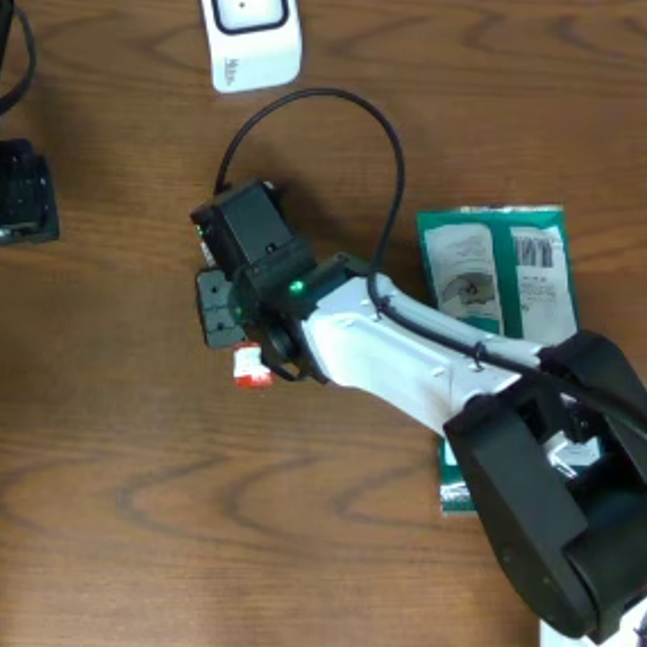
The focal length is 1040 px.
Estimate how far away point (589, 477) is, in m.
0.521
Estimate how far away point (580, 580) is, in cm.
48.6
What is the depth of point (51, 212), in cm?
72.4
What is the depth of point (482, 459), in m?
0.485
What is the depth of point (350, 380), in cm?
65.8
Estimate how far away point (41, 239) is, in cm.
72.2
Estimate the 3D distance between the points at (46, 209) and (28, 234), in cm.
2.2
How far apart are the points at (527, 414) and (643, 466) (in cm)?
5.8
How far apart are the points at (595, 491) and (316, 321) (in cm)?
20.5
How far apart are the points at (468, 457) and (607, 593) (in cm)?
9.0
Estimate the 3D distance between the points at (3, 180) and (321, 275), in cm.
22.4
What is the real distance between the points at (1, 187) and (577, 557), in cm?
42.4
